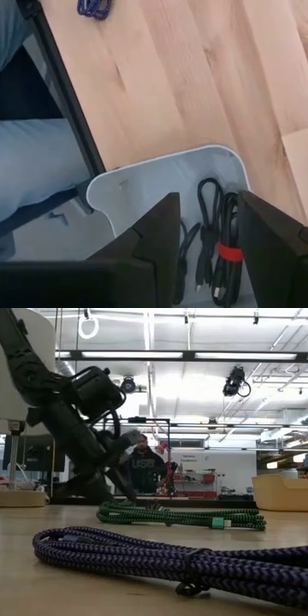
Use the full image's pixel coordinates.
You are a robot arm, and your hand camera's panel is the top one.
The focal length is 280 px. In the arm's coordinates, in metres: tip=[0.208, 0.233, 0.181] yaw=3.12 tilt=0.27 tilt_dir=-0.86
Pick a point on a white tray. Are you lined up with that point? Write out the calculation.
White tray: pixel (168, 175)
Going straight down, the gripper lands at: (226, 144)
Offset right in the picture ≈ -0.063 m
Offset up in the picture ≈ -0.035 m
Picture right, in the arm's axes = (cos(yaw), sin(yaw)) = (cos(3.12), sin(3.12)) = (-1.000, 0.022)
Picture up, in the arm's axes = (-sin(yaw), cos(yaw)) = (-0.022, -1.000)
Move = offset right × picture right + offset up × picture up = -0.063 × (-1.000, 0.022) + (-0.035) × (-0.022, -1.000) = (0.064, 0.034) m
Target = tip + move = (0.208, 0.233) + (0.064, 0.034) = (0.272, 0.267) m
Length of the move = √(0.064² + 0.034²) = 0.072 m
Lined up (within 0.02 m)? 0.072 ≥ 0.02, so no
